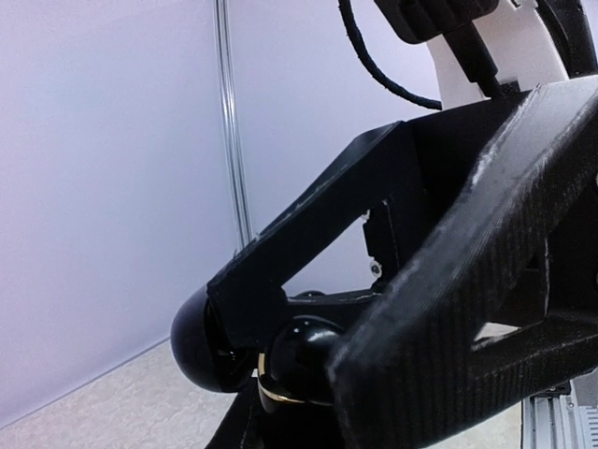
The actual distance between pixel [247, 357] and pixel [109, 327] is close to 676 millimeters.
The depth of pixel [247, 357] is 77 millimeters.
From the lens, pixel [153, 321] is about 699 millimeters away.
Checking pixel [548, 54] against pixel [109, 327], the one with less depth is pixel [548, 54].
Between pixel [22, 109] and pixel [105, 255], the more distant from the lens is pixel [105, 255].
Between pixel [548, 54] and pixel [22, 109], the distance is 702 millimeters.
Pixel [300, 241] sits 81 millimeters from the camera.
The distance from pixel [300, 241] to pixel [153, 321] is 739 millimeters.
